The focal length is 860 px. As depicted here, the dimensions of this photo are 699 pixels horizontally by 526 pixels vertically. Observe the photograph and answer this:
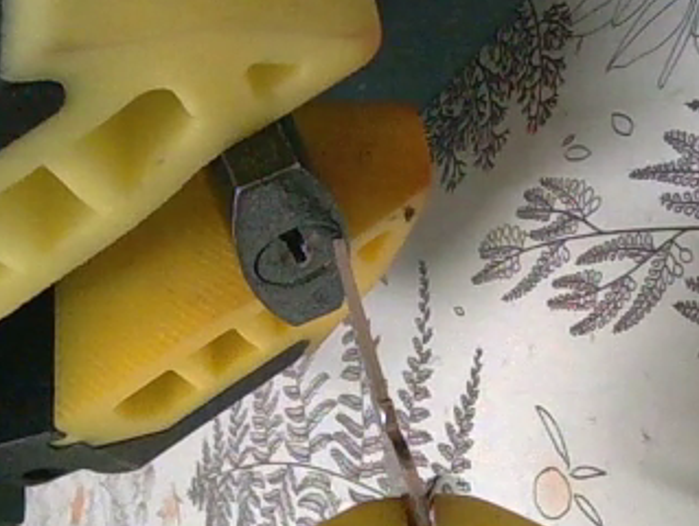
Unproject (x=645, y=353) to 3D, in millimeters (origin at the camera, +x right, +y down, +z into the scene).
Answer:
(42, 13, 119)

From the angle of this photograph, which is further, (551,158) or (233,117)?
(551,158)

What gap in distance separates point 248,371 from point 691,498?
6.2 cm

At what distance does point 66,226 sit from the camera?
0.089 m

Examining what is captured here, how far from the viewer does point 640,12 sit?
0.424 feet

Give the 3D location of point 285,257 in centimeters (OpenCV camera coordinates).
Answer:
(-0.7, -0.1, 9.8)

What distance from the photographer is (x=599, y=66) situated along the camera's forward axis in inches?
5.36

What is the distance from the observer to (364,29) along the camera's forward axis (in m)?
0.095

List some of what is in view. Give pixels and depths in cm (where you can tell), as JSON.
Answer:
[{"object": "padlock", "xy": [272, 229], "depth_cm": 9.5}, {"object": "key", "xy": [384, 393]}]

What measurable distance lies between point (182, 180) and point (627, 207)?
6.8 cm

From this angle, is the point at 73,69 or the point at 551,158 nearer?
the point at 73,69

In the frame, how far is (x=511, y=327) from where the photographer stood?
0.147 metres

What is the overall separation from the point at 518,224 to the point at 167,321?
0.226ft

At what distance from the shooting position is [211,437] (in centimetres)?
27.3

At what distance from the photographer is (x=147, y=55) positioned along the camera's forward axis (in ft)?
0.259

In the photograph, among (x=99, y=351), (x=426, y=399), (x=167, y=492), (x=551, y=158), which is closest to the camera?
(x=99, y=351)

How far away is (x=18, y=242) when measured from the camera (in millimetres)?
87

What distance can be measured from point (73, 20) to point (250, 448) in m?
0.183
